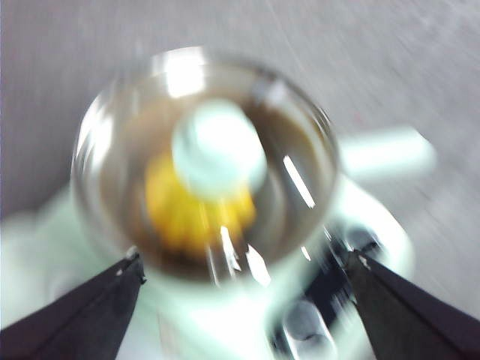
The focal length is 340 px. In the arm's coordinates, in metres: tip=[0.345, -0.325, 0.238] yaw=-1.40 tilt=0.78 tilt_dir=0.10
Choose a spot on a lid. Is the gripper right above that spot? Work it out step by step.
Lid: at (217, 146)
Where the gripper would land: (239, 285)
Error right in the image ≈ -0.013 m
Error up in the image ≈ 0.058 m
Image right, in the arm's axes = (cos(yaw), sin(yaw)) = (cos(-1.40), sin(-1.40)) = (0.170, -0.985)
Image up, in the arm's axes = (-sin(yaw), cos(yaw)) = (0.985, 0.170)
Move = error right × image right + error up × image up = -0.013 × (0.170, -0.985) + 0.058 × (0.985, 0.170) = (0.055, 0.023) m
Target = tip + move = (0.345, -0.325) + (0.055, 0.023) = (0.400, -0.302) m
Length of the move = √(0.055² + 0.023²) = 0.060 m
Lined up (within 0.02 m)? 0.060 ≥ 0.02, so no
